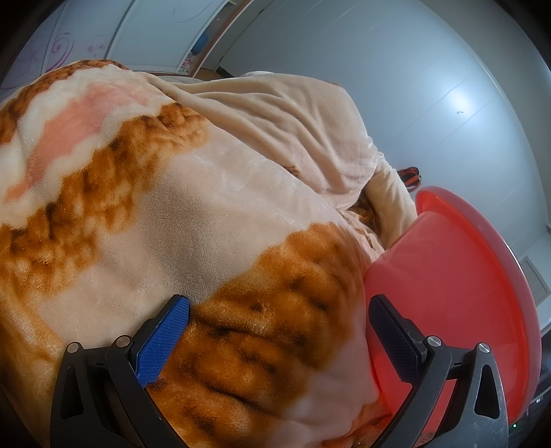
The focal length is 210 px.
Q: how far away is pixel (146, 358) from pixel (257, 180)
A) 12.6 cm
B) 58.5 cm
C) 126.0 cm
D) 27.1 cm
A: A
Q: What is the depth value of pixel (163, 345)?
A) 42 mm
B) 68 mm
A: B
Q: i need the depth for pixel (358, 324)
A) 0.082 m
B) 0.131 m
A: B
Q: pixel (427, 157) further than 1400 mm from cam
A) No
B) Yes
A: B
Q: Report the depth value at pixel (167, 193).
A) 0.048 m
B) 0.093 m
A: B
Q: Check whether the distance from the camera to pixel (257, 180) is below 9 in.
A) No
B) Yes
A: B
